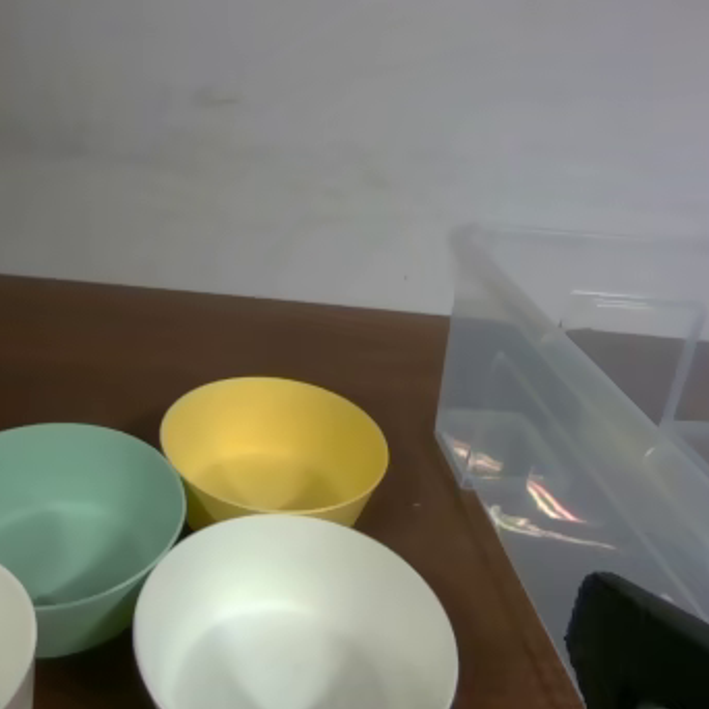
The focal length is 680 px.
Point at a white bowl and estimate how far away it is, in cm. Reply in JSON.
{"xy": [299, 645], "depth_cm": 28.9}
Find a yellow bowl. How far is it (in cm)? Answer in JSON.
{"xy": [276, 448], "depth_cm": 40.9}
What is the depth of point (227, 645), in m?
0.283
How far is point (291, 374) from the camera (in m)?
0.508
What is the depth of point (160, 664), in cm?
24.9
